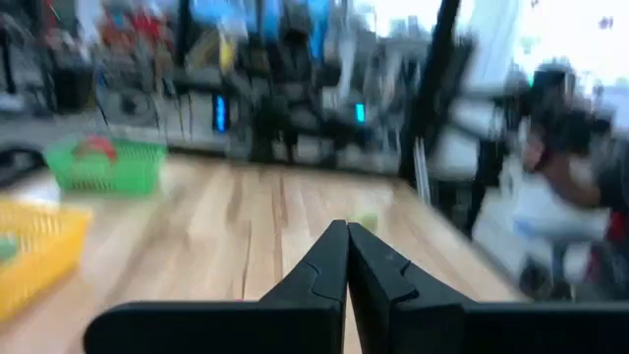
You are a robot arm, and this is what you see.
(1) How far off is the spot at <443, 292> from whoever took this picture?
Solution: 0.061 metres
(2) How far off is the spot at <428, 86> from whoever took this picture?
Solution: 0.704 metres
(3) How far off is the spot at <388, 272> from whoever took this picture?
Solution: 0.069 metres
